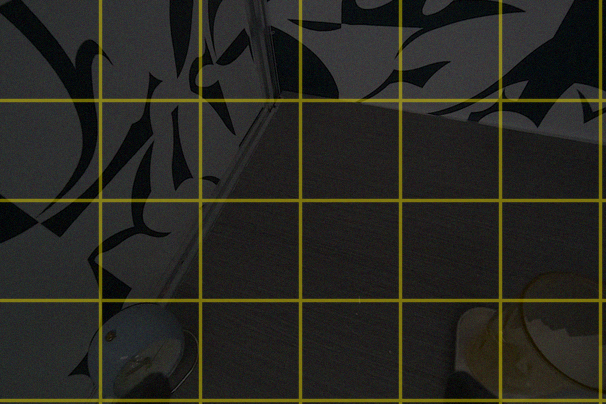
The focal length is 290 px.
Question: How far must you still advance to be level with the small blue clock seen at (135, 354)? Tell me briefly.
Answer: About 0.134 m.

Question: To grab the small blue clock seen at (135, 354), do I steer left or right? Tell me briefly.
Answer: Left, no doubt.

